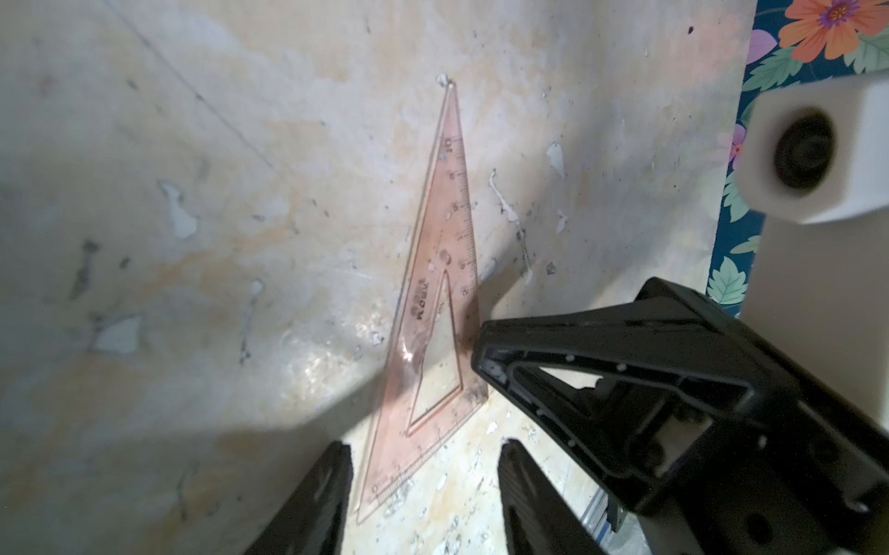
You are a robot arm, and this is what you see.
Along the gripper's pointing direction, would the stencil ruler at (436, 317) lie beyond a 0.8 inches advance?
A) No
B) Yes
B

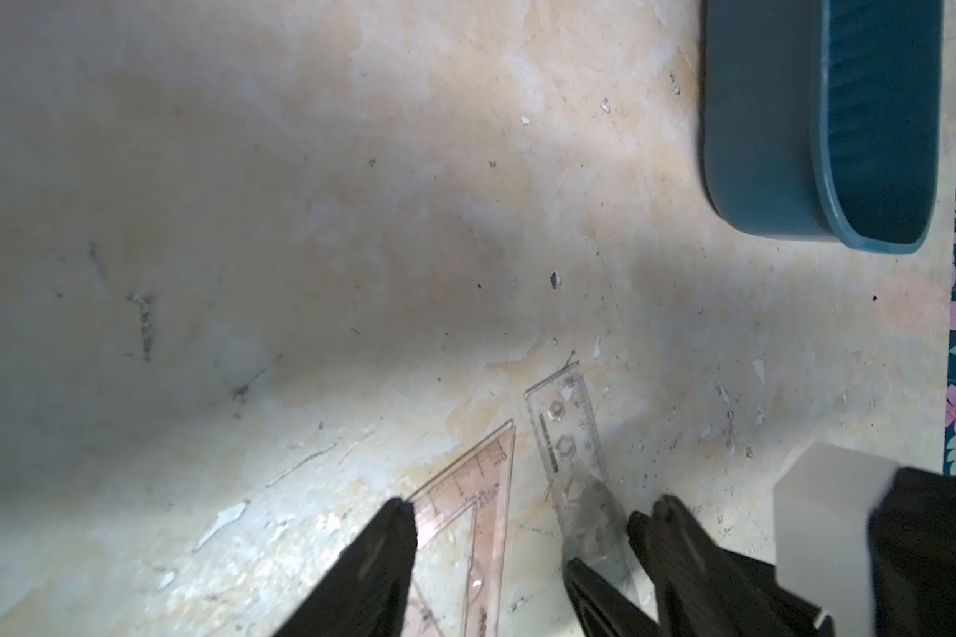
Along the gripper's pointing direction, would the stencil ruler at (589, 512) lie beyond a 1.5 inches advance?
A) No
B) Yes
B

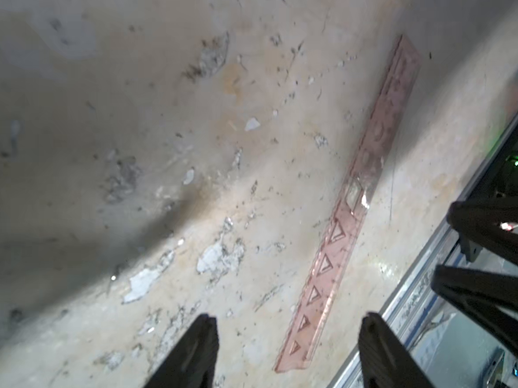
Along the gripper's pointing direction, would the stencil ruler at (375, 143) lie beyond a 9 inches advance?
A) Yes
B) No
B

